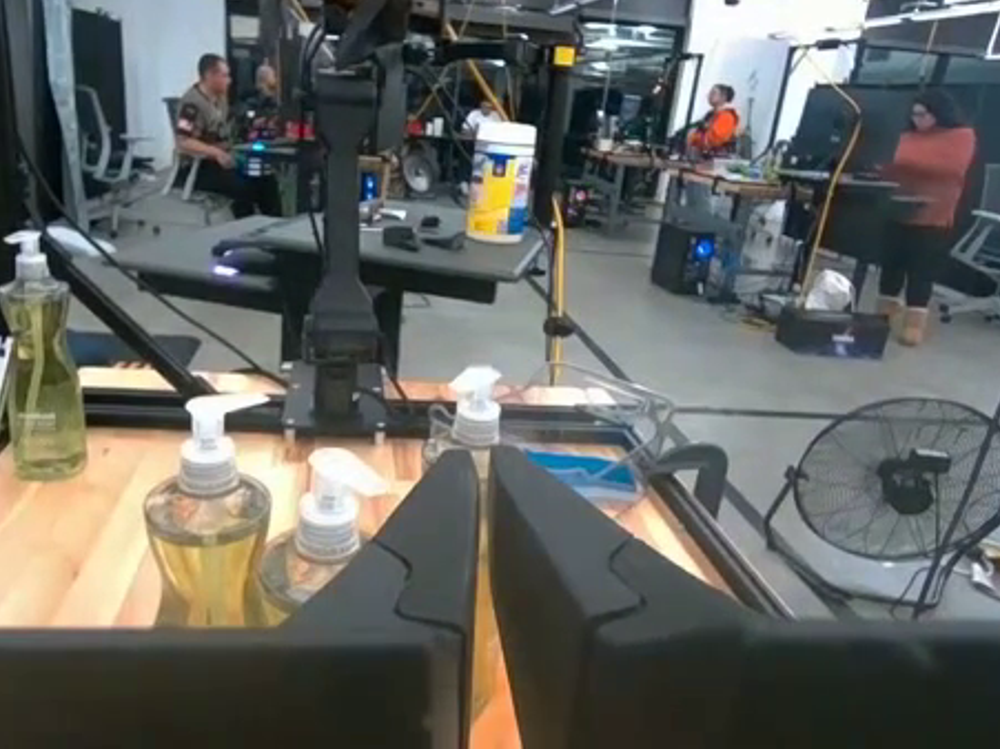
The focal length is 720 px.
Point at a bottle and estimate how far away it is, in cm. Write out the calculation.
Position in the image: (207, 508)
Opposite edges: (145, 510), (269, 510)
Apparent span = 269 - 145 = 124 px
Real span ≈ 6.0 cm
Depth = focal length × real span / apparent span = 720 × 6.0 / 124 = 34.8 cm
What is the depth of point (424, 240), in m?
1.282
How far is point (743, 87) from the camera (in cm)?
557.2
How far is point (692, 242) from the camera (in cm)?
510.2
